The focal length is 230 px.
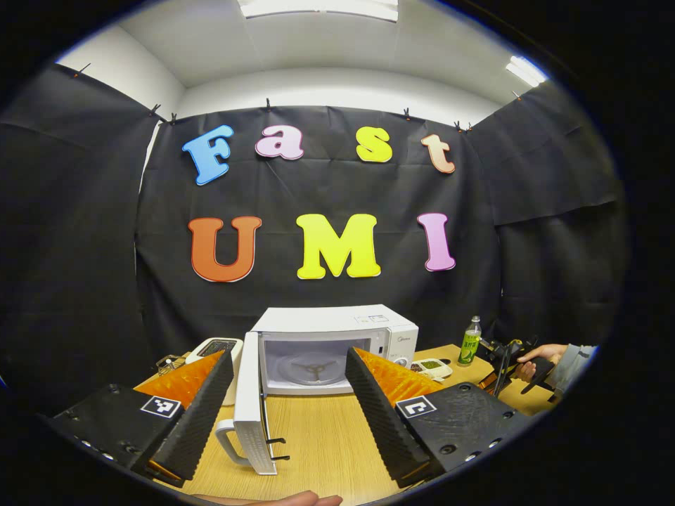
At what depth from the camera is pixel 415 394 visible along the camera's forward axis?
7.9 cm

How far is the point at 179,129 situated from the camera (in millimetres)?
761

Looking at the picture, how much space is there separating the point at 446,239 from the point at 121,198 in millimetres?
1376

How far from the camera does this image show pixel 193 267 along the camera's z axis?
28.63 inches

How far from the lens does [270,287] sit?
2.604ft

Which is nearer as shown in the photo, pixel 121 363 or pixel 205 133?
pixel 121 363

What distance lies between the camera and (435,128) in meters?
1.023

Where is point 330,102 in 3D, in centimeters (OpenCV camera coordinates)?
(1.0, -95.1, 99.2)

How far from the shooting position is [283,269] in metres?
0.815

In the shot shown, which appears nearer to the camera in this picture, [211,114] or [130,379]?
[130,379]

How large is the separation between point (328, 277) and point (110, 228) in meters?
0.887

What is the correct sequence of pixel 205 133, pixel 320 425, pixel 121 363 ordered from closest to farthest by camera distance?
pixel 320 425, pixel 121 363, pixel 205 133

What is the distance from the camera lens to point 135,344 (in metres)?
0.544

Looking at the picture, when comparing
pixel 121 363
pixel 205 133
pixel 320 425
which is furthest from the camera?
pixel 205 133

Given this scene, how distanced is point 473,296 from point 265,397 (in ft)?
3.072

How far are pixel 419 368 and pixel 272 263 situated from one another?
67.5cm

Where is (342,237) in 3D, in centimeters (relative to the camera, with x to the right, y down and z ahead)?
(1.9, -6.9, 87.2)

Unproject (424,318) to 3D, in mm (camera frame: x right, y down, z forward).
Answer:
(377, 303, 869)

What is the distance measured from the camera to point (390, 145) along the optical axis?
3.198ft

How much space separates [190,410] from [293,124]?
3.861 feet

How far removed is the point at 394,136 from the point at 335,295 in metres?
0.920

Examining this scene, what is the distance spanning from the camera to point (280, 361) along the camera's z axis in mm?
583
